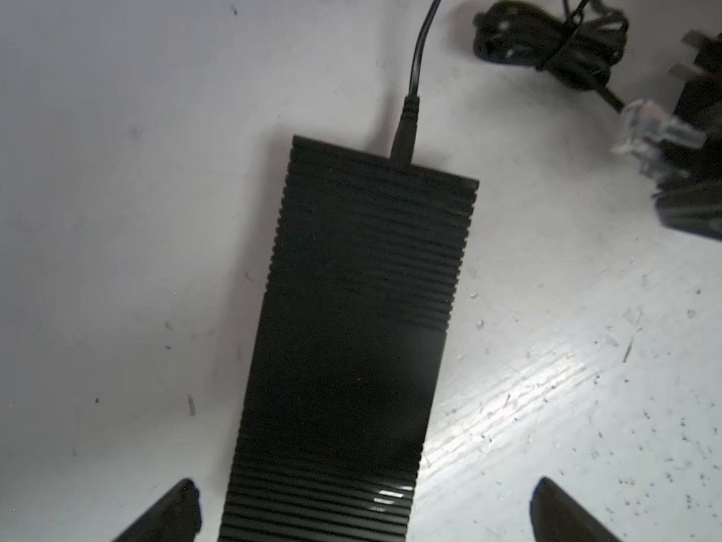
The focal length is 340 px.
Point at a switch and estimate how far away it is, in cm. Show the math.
Position in the image: (352, 359)
Edge pixels: (254, 346), (436, 382)
Apparent span = sqrt((436 - 254)**2 + (382 - 346)**2) = 186 px
Actual span ~ 6.5 cm
Distance = focal length * actual span / apparent span = 340 * 6.5 / 186 = 11.9 cm
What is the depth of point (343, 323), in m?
0.12
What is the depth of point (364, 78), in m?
0.14
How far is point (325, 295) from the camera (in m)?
0.12
